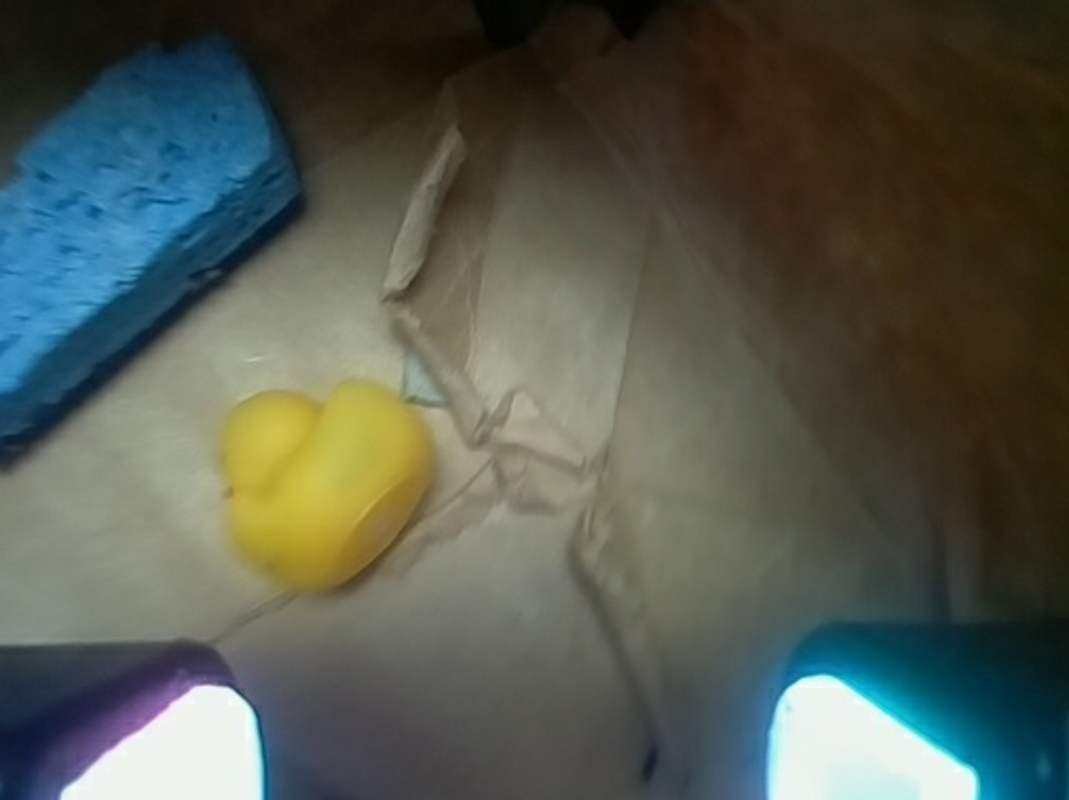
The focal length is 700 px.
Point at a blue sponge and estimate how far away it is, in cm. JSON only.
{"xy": [163, 172], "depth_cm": 9.8}
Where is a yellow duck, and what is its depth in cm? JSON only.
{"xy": [328, 482], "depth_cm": 9.4}
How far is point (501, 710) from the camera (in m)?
0.115
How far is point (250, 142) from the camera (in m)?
0.100
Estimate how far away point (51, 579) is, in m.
0.107
